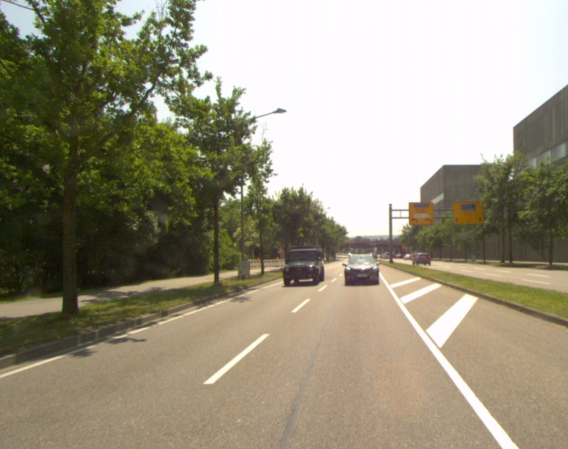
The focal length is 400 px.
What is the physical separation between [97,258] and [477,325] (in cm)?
2095

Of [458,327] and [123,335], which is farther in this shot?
[123,335]

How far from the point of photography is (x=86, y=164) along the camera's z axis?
404 inches

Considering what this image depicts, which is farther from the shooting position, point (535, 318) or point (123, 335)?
point (123, 335)

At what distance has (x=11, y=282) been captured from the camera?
2434cm

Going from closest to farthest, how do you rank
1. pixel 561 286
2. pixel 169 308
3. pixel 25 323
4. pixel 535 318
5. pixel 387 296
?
pixel 535 318, pixel 25 323, pixel 169 308, pixel 387 296, pixel 561 286

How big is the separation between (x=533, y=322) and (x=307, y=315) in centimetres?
566

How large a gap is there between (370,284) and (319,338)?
1219 cm

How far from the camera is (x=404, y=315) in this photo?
9706 millimetres

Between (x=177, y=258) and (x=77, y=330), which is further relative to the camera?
(x=177, y=258)

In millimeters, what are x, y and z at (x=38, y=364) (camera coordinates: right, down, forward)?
(-3805, 2269, 7080)

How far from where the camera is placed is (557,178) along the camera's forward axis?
3486cm

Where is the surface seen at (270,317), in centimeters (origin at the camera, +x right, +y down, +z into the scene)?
(-27, 256, 1101)

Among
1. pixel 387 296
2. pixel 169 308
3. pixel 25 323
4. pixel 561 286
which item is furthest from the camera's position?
pixel 561 286

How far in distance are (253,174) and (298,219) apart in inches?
820

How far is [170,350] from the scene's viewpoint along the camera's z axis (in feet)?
25.1

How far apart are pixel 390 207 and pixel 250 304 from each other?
3990 centimetres

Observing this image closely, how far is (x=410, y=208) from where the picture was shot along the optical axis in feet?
163

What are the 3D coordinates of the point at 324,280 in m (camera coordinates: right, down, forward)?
(2.53, 3.32, 22.90)

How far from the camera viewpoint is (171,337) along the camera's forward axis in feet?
29.4

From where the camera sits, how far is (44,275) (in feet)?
83.4

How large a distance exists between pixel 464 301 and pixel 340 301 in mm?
4201

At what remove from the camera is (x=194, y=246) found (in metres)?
34.2
